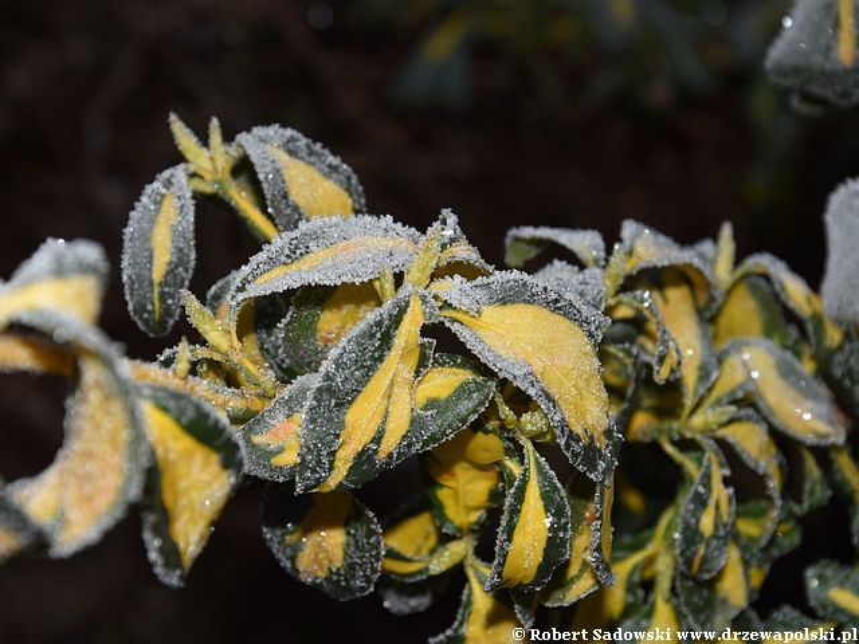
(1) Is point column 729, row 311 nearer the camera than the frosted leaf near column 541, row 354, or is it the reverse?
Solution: frosted leaf near column 541, row 354
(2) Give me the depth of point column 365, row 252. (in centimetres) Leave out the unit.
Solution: 22
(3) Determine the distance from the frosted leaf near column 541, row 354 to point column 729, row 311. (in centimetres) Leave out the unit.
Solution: 8
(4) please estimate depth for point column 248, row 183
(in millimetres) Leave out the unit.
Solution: 263
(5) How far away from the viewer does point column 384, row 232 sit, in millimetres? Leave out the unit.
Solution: 228
